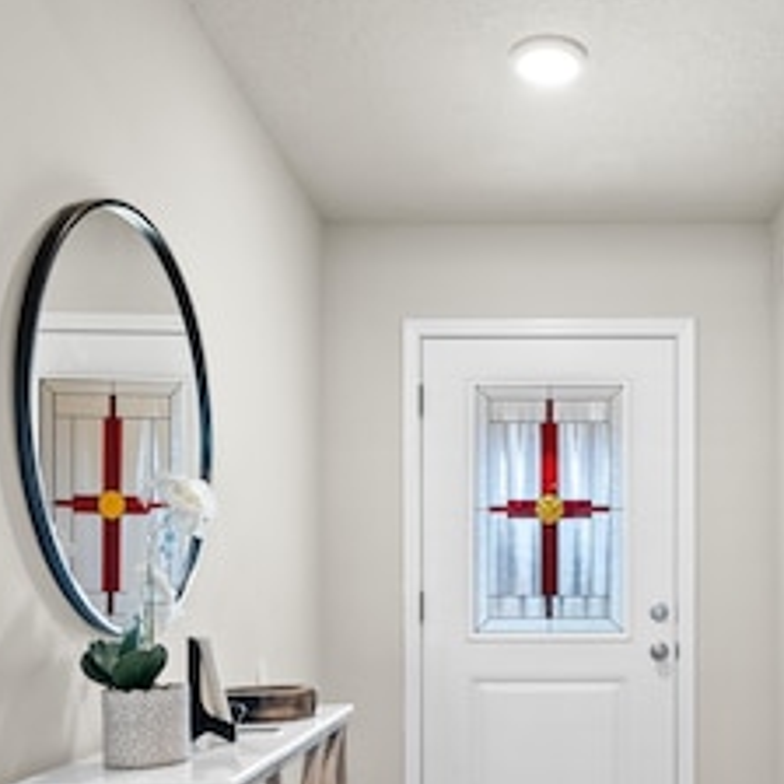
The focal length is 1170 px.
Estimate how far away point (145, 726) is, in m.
1.82
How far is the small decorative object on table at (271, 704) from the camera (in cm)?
243.0
